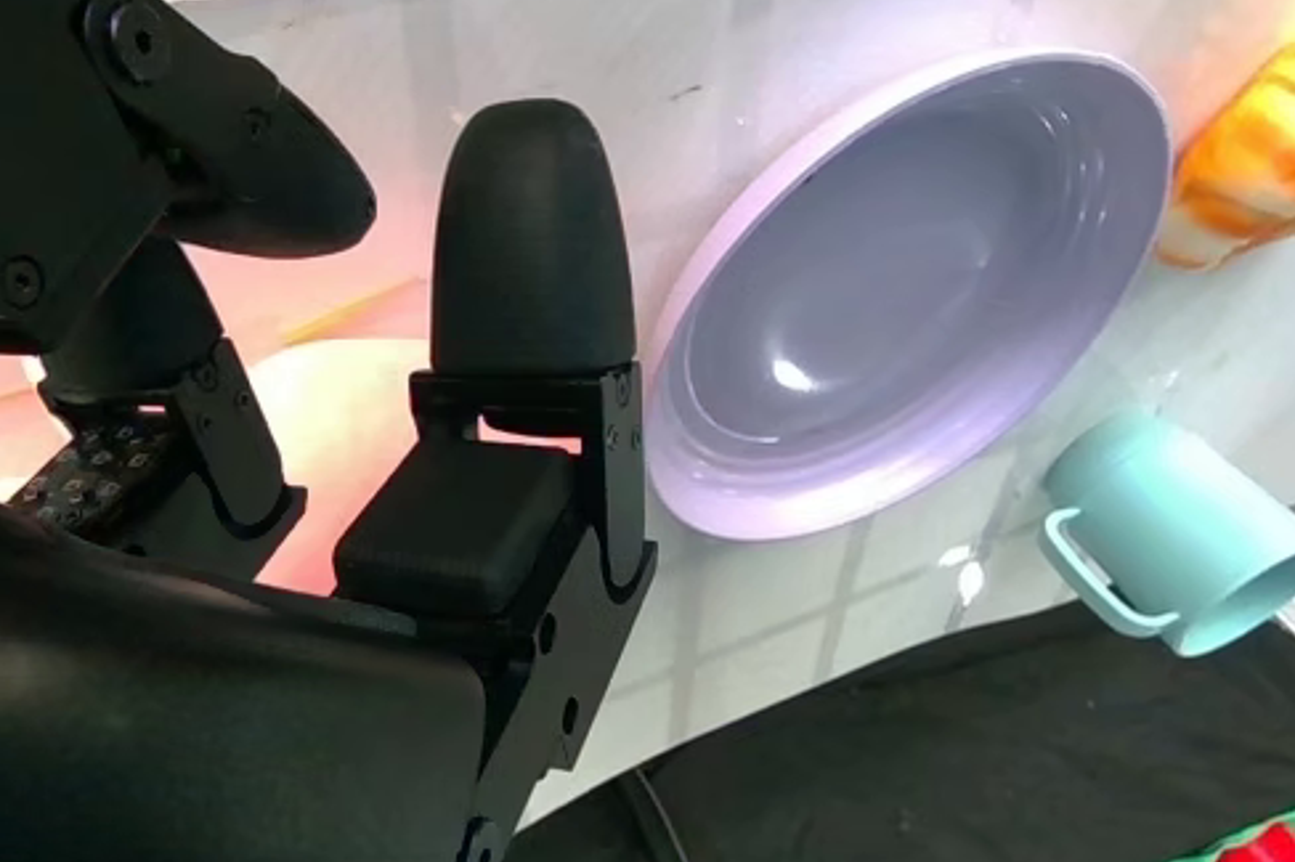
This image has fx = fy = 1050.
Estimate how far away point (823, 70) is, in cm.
29.6
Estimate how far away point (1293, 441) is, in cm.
63.2
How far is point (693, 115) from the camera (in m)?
0.289
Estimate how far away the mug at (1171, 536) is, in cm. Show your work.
Actual size ≈ 9.0 cm
Edge pixels: (1105, 623), (1230, 461)
Size in the image = √((1230 - 1105)² + (623 - 461)²) = 205 px
Distance from the camera = focal length × actual size / size in the image = 1050 × 9.0 / 205 = 46.1 cm
